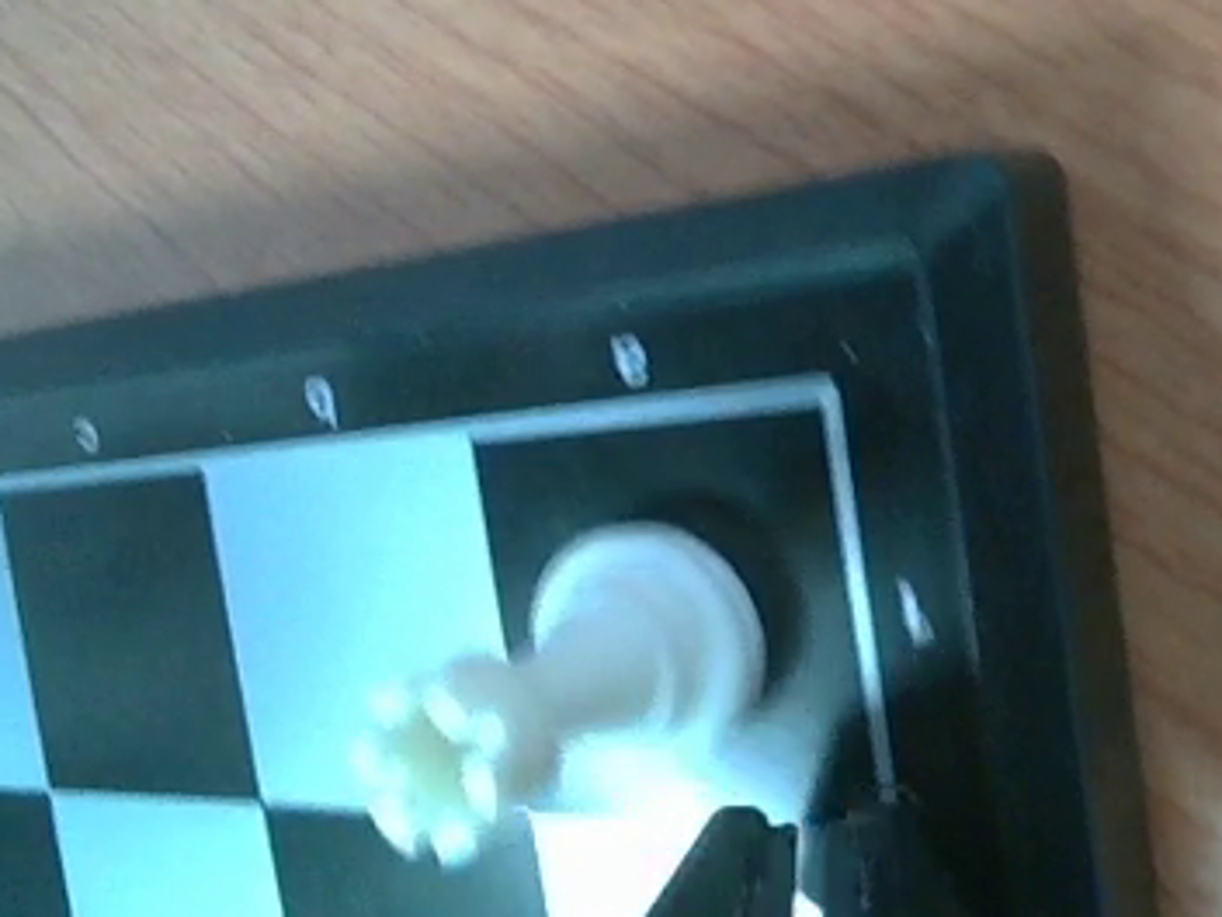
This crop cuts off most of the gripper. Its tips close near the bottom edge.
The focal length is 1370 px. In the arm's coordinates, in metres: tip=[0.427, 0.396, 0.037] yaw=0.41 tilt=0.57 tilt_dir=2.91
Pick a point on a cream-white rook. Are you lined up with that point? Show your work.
Cream-white rook: pixel (647, 630)
Where the gripper would land: (822, 882)
Gap right in the picture: about -0.009 m
Gap up in the picture: about 0.018 m
Picture right, in the arm's axes = (cos(yaw), sin(yaw)) = (cos(0.41), sin(0.41)) = (0.917, 0.399)
Picture up, in the arm's axes = (-sin(yaw), cos(yaw)) = (-0.399, 0.917)
Move = gap right * picture right + gap up * picture up = -0.009 * (0.917, 0.399) + 0.018 * (-0.399, 0.917) = (-0.015, 0.013) m
Target = tip + move = (0.427, 0.396) + (-0.015, 0.013) = (0.412, 0.409) m
Distance to move = sqrt((-0.015)^2 + 0.013^2) = 0.01985 m
Lined up (within 0.02 m)? 0.01985 < 0.02, so yes
